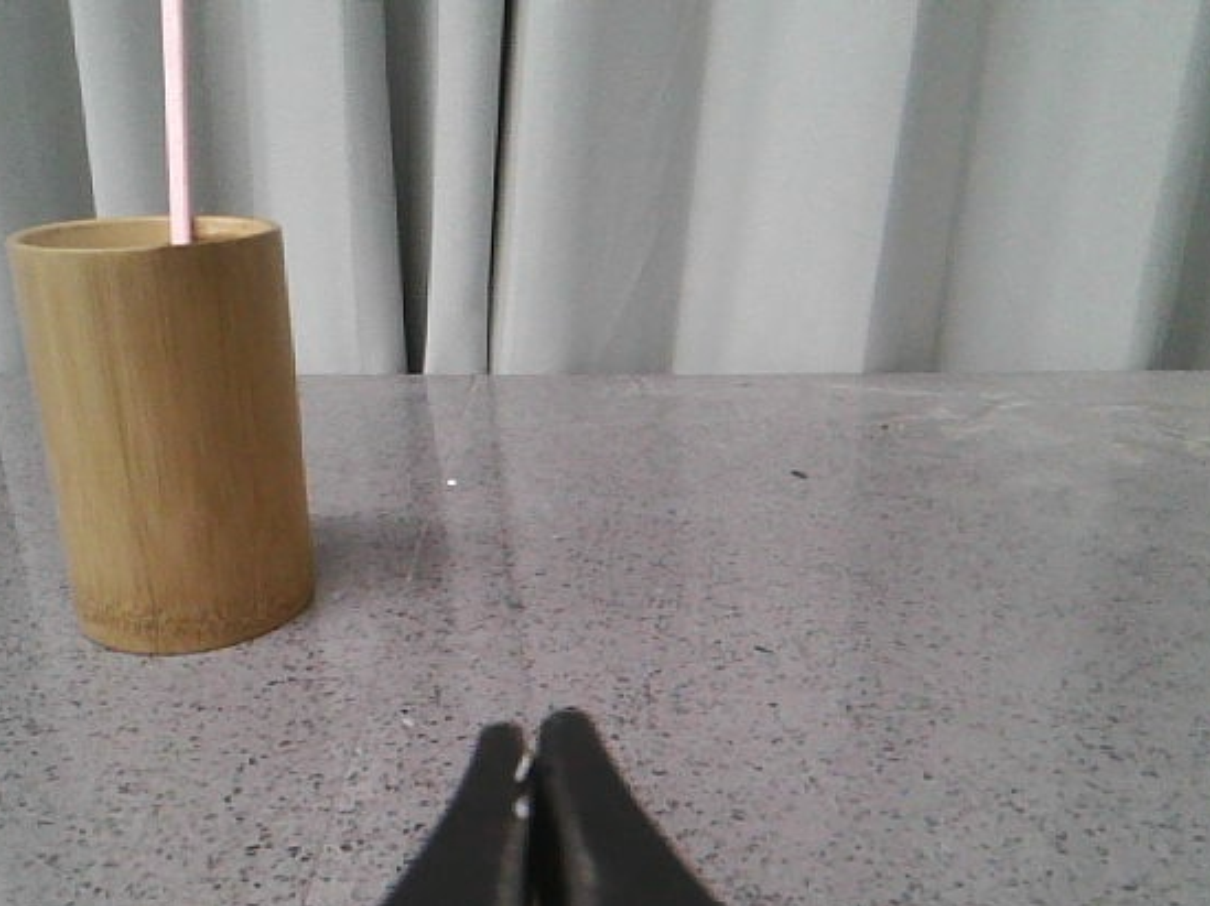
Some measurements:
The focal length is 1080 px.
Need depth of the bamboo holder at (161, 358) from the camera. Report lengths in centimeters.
Looks like 31.1 cm.
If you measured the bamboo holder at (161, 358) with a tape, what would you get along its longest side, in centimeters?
Roughly 14.7 cm at its longest.
